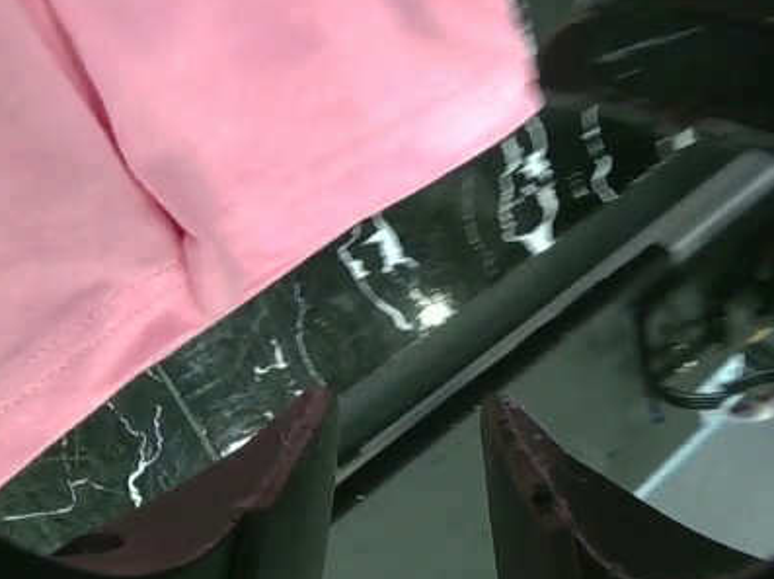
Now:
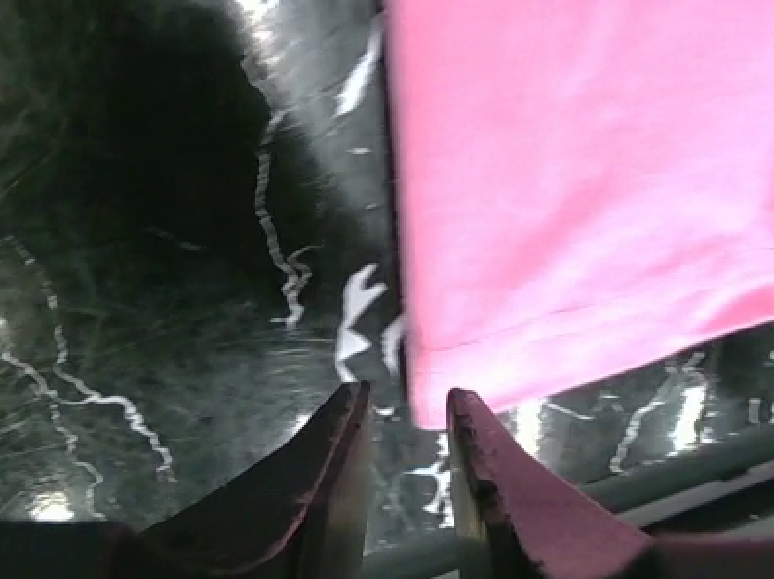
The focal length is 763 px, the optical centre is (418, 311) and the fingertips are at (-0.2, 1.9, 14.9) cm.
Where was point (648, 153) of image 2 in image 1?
out of view
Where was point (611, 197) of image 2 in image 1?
out of view
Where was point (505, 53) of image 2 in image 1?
out of view
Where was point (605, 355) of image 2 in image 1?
[10, 446]
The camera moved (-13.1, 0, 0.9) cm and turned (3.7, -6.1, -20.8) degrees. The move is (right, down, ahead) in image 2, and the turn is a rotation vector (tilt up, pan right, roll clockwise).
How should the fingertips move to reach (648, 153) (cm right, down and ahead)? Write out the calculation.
In image 1: out of view, so can't triangulate
Depth by eye ≈ 16.2 cm
Right of the camera = (x - centre x) * depth / focal length = (648 - 418) * 16.2 / 763 = 4.9 cm
Down from the camera = (y - centre y) * depth / focal length = (153 - 311) * 16.2 / 763 = -3.4 cm
From the fingertips = (right, down, depth) - fingertips = (4.9, -3.4, 16.2) - (-0.2, 1.9, 14.9) = (5.1, -5.3, 1.3) cm
If I closed now, would that point be between the fingertips? no
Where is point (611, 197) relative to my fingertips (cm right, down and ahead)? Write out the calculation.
In image 1: out of view, so can't triangulate
Depth by eye ≈ 16.4 cm
Right of the camera = (x - centre x) * depth / focal length = (611 - 418) * 16.4 / 763 = 4.1 cm
Down from the camera = (y - centre y) * depth / focal length = (197 - 311) * 16.4 / 763 = -2.5 cm
From the fingertips = (right, down, depth) - fingertips = (4.1, -2.5, 16.4) - (-0.2, 1.9, 14.9) = (4.3, -4.4, 1.5) cm
If I closed now, would that point be between the fingertips? no
